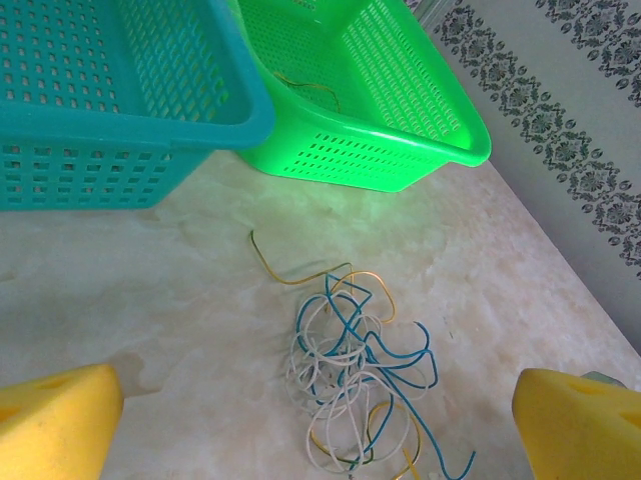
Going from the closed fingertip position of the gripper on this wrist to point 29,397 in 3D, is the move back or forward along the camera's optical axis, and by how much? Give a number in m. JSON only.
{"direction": "back", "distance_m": 0.020}

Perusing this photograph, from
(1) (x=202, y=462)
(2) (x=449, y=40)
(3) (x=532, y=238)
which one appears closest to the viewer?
(1) (x=202, y=462)

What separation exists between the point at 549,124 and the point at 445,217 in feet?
1.048

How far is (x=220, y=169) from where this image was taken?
12.41 inches

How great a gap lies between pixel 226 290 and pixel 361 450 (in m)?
0.131

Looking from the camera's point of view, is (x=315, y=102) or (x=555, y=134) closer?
(x=315, y=102)

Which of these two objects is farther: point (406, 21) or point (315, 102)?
point (406, 21)

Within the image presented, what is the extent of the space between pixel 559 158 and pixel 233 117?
58.9 centimetres

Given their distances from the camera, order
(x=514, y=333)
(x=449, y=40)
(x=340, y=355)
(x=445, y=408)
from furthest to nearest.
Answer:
1. (x=449, y=40)
2. (x=514, y=333)
3. (x=445, y=408)
4. (x=340, y=355)

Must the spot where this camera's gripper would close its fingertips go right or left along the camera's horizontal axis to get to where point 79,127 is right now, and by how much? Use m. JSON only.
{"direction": "left", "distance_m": 0.087}

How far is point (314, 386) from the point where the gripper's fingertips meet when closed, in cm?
16.9

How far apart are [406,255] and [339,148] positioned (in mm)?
130

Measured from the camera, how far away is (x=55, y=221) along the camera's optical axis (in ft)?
0.743

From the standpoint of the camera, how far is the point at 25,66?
0.270 m

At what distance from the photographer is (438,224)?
435mm

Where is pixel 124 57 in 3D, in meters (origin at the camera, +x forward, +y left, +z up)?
(0.314, 0.152, 0.150)

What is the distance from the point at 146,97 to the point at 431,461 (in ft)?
1.075

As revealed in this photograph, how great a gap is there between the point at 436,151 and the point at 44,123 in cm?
25.8

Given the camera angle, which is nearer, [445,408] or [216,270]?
[216,270]

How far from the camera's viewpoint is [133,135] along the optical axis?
154 millimetres

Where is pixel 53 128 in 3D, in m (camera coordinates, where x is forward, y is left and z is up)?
(0.138, 0.092, 0.041)

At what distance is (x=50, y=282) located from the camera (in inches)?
8.18

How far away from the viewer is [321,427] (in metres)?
0.239

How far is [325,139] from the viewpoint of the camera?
0.292 m

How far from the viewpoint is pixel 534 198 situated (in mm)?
648

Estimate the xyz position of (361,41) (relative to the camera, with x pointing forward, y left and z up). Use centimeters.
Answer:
(51.7, -6.2, 26.7)

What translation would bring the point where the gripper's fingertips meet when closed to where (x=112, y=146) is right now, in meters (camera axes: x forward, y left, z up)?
(0.058, 0.079, 0.072)
